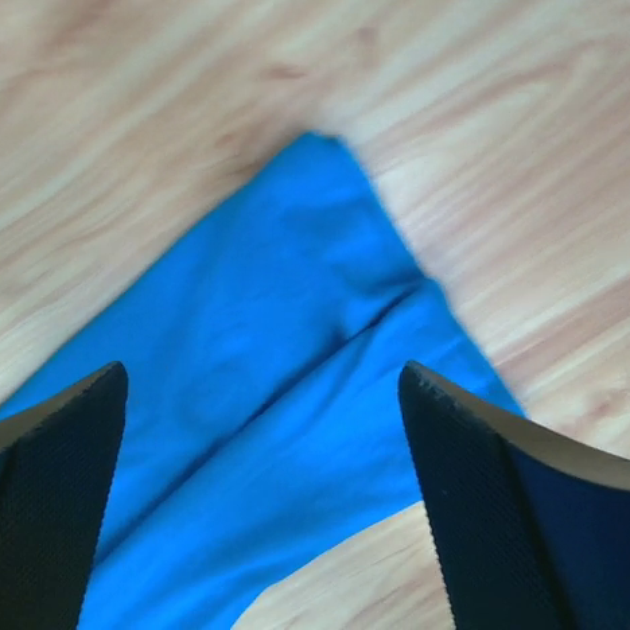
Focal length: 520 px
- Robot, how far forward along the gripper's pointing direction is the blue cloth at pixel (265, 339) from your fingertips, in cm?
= 7.3
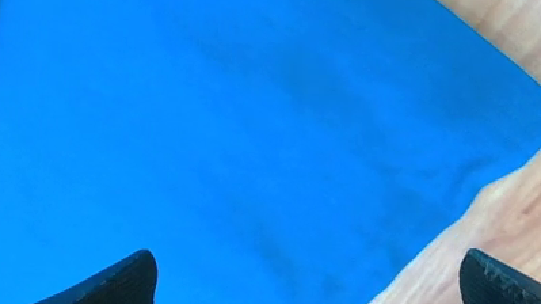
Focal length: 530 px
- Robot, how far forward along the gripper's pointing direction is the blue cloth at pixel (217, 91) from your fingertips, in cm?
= 8.8
